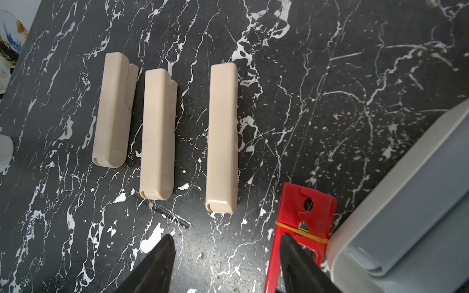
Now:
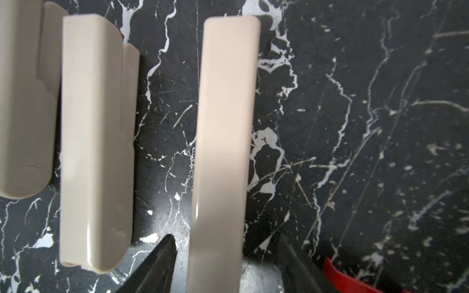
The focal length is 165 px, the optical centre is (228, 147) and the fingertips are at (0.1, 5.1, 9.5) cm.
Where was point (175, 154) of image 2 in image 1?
[198, 136]
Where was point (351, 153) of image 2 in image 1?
[293, 124]
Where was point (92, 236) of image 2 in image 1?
[157, 177]
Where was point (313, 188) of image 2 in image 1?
[274, 145]
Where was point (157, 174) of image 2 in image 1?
[188, 148]
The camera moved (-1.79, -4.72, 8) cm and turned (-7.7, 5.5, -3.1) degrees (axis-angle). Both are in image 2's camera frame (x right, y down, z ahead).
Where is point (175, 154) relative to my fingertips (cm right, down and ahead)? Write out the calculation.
Same point in image 1: (198, 136)
Lens distortion: small
Corrected for the turn = (198, 136) rotated by (7.7, -5.5, 3.1) degrees = (182, 111)
Shift in y = 111 - 154 = -43 px
Pixels from centre = 111 - 147 = -36 px
Depth = (focal length * move down - pixels from centre * move ahead) / shift = (165 * (-4.72) - (-36) * 8) / (-43) = (-778.8 - (-288)) / (-43) = -490.8 / (-43) = 11.4 cm
Right of the camera = (x - centre x) * depth / focal length = (175 - 228) * 11.4 / 165 = -3.7 cm
Down from the camera = (y - centre y) * depth / focal length = (154 - 147) * 11.4 / 165 = 0.5 cm
From the fingertips = (right, down, depth) - fingertips = (-3.7, 0.5, 11.4) - (0.1, 5.1, 9.5) = (-3.8, -4.6, 1.9) cm
Would the fingertips close on that exact spot? no
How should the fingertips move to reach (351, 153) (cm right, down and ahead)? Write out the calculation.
Same point in image 1: (293, 124)
Lens distortion: small
Corrected for the turn = (293, 124) rotated by (7.7, -5.5, 3.1) degrees = (278, 105)
Shift in x = 278 - 351 = -73 px
Pixels from centre = 278 - 228 = 50 px
Depth = (focal length * move right - pixels from centre * move ahead) / shift = (165 * (-1.79) - 50 * 8) / (-73) = (-295.35 - 400) / (-73) = -695.35 / (-73) = 9.5 cm
Right of the camera = (x - centre x) * depth / focal length = (351 - 228) * 9.5 / 165 = 7.1 cm
Down from the camera = (y - centre y) * depth / focal length = (153 - 147) * 9.5 / 165 = 0.3 cm
From the fingertips = (right, down, depth) - fingertips = (7.1, 0.3, 9.5) - (0.1, 5.1, 9.5) = (7.0, -4.8, 0.0) cm
Would the fingertips close on that exact spot? no
